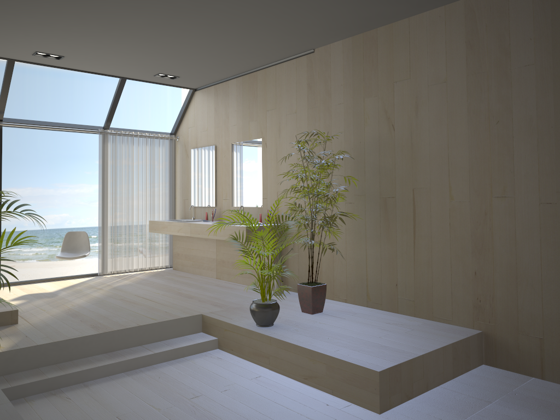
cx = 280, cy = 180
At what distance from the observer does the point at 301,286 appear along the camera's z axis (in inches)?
181

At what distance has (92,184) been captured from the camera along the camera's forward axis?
1651 centimetres

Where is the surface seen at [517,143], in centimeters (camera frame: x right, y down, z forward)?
(183, -29, 373)

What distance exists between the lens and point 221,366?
12.8 ft

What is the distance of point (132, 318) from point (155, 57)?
2.98 metres

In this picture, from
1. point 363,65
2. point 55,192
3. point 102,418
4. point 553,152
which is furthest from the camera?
point 55,192

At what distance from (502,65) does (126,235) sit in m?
5.45

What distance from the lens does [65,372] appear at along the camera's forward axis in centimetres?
354

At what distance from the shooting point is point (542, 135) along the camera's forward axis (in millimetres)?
3597

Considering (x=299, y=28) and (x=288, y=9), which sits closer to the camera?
(x=288, y=9)

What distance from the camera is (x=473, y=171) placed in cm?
399

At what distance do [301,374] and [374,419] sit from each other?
0.73 meters

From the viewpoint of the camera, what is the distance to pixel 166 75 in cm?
647

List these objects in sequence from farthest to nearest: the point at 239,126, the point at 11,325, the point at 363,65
the point at 239,126, the point at 363,65, the point at 11,325

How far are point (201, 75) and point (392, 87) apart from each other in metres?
2.90

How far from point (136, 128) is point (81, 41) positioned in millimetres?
12475

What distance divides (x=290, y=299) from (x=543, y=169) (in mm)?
2806

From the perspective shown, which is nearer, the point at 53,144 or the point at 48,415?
the point at 48,415

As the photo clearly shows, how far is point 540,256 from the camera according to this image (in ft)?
11.8

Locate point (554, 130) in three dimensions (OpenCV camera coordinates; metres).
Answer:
(2.01, -0.36, 3.53)

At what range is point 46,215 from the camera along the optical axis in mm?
15797

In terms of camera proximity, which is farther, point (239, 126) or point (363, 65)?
point (239, 126)

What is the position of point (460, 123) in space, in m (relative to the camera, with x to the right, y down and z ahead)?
(1.52, -0.48, 4.09)
